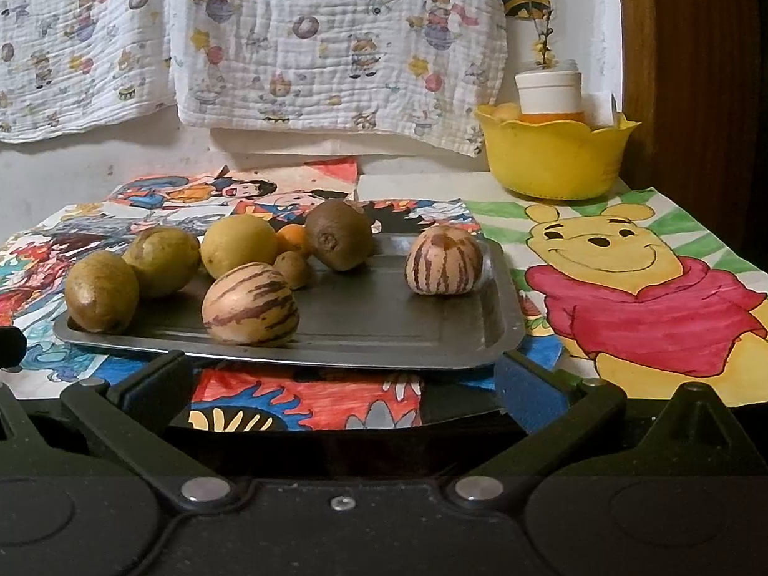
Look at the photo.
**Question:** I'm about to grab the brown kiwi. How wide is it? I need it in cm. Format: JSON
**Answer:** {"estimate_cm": 5.0}

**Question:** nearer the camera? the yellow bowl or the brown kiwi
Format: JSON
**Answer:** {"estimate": "brown kiwi"}

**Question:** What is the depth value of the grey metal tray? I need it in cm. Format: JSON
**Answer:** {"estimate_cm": 27.7}

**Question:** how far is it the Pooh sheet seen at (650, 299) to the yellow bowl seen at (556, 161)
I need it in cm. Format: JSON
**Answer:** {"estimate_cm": 22.2}

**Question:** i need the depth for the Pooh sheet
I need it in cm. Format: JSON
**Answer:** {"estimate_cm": 29.3}

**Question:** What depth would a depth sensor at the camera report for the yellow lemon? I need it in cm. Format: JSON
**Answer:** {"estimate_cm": 33.6}

